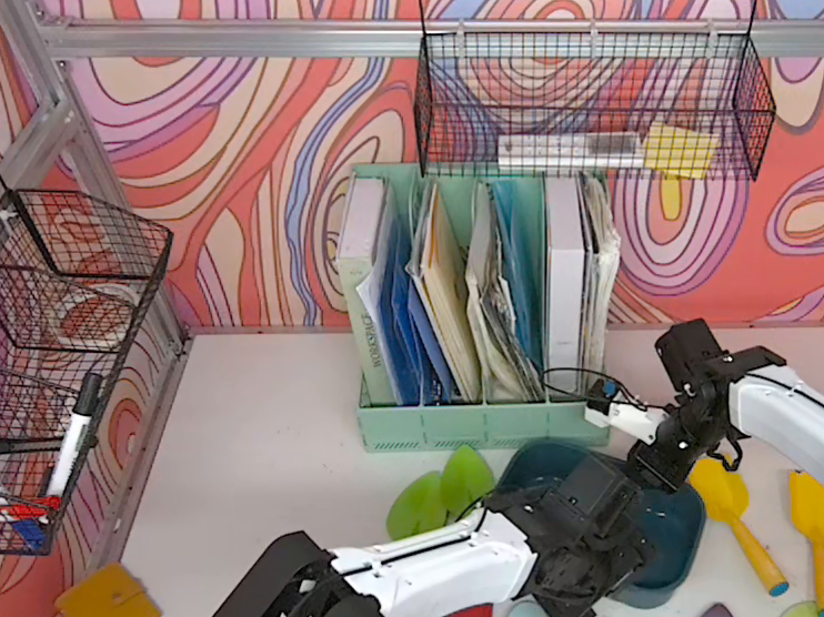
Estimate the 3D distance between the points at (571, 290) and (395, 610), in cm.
56.4
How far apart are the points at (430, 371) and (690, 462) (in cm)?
34.0
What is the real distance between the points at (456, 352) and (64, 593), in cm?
53.9
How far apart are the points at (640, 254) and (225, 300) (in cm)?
62.3
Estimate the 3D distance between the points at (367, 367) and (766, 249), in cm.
59.1
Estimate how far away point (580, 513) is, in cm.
71.8
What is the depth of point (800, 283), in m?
1.213
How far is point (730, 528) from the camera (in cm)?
100.7
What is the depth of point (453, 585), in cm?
57.6
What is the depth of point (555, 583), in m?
0.682
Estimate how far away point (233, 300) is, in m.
1.228
